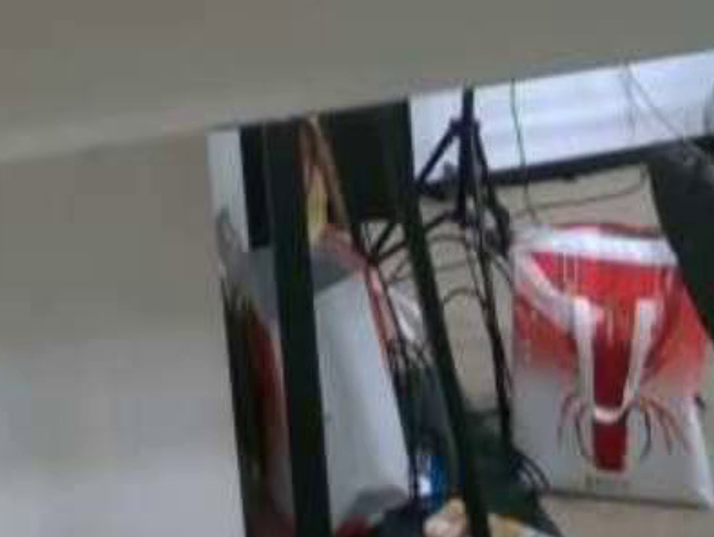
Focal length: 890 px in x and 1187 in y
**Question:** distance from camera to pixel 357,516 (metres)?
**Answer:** 1.233

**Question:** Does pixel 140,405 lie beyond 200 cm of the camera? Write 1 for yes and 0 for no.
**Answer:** 0

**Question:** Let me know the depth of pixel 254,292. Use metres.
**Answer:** 1.181

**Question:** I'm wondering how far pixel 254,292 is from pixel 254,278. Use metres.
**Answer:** 0.022

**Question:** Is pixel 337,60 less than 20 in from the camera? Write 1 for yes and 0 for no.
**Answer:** 1

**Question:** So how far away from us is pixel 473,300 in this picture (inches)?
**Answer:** 79.8

